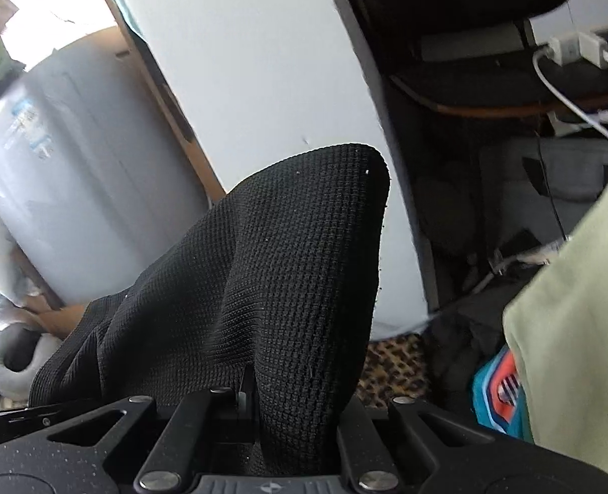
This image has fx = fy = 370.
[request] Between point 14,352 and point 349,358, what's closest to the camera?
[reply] Point 349,358
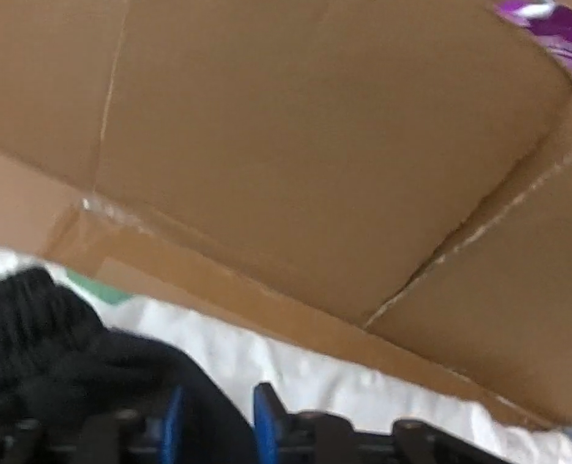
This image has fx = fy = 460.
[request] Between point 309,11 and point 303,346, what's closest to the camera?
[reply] Point 309,11
